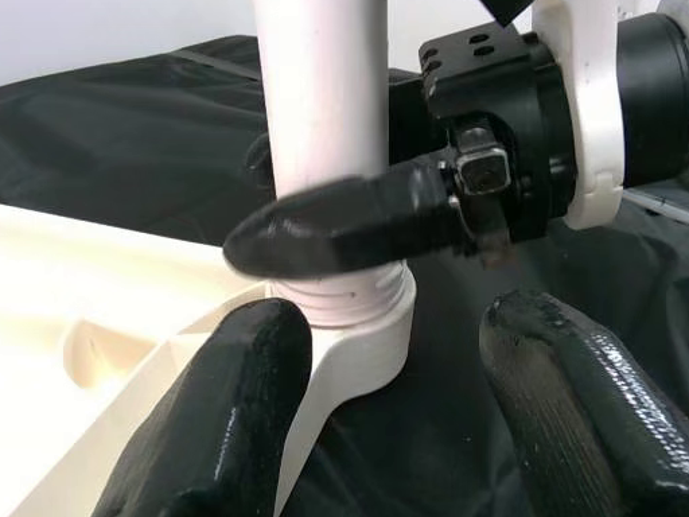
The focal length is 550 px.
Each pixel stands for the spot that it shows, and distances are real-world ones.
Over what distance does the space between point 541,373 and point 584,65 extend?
0.268 ft

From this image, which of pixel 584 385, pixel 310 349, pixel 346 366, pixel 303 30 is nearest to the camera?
pixel 584 385

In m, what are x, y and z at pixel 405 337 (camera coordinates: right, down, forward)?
(0.022, 0.029, 0.198)

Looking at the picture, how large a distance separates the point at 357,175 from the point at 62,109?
37.6cm

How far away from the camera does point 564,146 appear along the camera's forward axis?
13.0cm

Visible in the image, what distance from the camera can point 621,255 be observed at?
0.277 m

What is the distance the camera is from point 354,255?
134mm

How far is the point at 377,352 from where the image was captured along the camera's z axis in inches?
7.46

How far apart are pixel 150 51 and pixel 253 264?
20.61 inches

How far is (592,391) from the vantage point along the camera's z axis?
64 millimetres

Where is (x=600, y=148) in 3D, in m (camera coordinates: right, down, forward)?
(0.060, -0.026, 0.128)

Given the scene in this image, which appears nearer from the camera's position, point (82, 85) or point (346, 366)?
point (346, 366)

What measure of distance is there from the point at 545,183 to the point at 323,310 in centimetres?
7.8

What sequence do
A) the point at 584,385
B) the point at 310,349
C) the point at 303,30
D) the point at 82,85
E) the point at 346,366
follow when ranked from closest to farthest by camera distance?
the point at 584,385, the point at 310,349, the point at 303,30, the point at 346,366, the point at 82,85

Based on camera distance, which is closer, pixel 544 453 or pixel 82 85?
pixel 544 453

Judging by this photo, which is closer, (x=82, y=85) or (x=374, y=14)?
(x=374, y=14)

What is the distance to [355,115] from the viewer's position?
0.141m

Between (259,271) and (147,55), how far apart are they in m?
0.522

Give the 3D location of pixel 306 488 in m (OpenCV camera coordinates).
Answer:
(-0.012, 0.073, 0.171)

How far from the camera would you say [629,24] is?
138mm

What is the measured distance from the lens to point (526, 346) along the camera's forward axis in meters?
0.079

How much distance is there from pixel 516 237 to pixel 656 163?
4.0 cm

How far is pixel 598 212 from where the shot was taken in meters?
0.137
